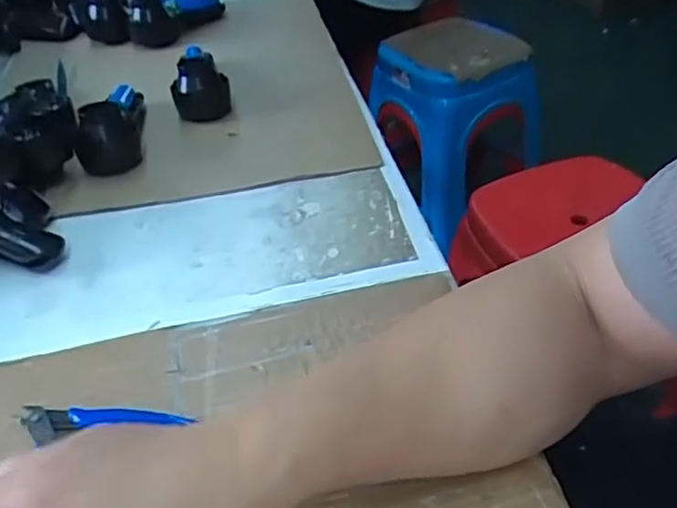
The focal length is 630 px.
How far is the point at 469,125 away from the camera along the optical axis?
4.400ft

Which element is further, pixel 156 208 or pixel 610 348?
pixel 156 208

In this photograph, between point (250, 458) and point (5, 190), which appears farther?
point (5, 190)

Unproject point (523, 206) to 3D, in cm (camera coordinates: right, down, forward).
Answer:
(30.0, -7.7, 101.6)

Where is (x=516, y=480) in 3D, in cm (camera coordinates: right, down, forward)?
(9.7, 12.3, 34.1)

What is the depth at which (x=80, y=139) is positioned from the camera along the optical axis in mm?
599

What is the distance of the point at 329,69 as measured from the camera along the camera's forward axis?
88.8 cm

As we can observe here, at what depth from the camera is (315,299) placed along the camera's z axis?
46.3 centimetres

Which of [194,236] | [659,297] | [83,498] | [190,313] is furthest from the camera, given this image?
[194,236]

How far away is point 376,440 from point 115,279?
0.28 m

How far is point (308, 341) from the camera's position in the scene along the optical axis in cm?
42.7

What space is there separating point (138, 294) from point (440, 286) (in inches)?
8.82

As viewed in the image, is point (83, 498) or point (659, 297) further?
point (659, 297)

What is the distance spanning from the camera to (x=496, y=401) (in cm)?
31.3

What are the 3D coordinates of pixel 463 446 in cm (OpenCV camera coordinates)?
(6.3, 9.7, 31.6)

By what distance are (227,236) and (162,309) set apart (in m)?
0.09

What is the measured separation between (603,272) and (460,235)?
67.6 centimetres

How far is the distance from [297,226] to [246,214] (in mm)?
50

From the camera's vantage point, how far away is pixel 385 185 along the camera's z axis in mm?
569

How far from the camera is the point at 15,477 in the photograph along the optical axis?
0.28 metres

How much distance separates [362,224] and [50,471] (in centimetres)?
31.5

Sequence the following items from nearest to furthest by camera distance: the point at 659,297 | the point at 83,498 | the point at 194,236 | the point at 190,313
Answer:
the point at 83,498 < the point at 659,297 < the point at 190,313 < the point at 194,236

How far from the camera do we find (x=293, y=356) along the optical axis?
42.0cm
